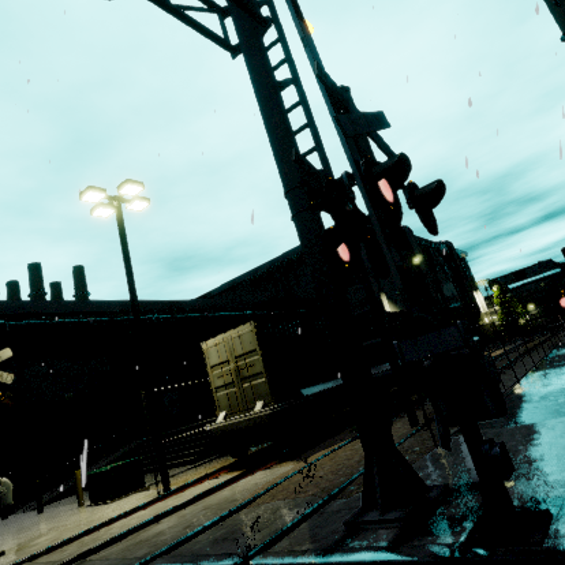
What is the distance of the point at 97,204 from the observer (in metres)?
15.7

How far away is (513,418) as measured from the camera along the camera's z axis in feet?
33.2

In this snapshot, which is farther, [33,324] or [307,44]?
[33,324]

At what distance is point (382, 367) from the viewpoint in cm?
1947

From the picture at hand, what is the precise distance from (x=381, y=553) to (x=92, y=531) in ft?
28.0

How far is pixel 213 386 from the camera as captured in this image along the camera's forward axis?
49.6ft

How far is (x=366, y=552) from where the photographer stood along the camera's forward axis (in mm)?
4797

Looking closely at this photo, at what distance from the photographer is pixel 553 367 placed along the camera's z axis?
17.0 meters

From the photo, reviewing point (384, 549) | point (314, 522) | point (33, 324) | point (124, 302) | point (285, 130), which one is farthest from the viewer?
point (124, 302)

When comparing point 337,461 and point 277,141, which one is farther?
point 337,461

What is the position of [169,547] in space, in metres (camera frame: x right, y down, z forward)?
(-1.72, 4.02, 7.05)

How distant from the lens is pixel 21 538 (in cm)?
1307

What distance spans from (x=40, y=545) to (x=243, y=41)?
12248mm

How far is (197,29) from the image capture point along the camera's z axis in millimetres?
7013

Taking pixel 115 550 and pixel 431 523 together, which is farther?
pixel 115 550

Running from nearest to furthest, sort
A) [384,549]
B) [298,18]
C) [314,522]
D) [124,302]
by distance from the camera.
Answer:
1. [384,549]
2. [298,18]
3. [314,522]
4. [124,302]

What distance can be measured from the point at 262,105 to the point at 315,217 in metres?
2.20

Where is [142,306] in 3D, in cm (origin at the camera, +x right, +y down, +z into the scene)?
(-1004, 154, 3177)

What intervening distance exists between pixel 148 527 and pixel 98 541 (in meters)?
1.09

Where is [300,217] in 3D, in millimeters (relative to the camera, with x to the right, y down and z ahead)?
(283, -1016, 6570)

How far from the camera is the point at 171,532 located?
8338 mm

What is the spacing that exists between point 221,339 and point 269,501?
710 centimetres

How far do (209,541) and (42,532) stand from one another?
857 cm
